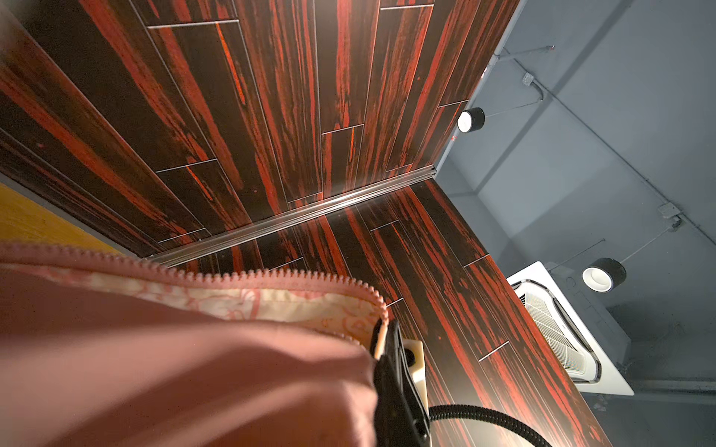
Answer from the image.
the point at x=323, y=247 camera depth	779 millimetres
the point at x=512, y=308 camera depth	759 millimetres
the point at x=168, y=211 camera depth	573 millimetres
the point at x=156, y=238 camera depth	628 millimetres
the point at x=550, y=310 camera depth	2002 millimetres
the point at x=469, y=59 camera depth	598 millimetres
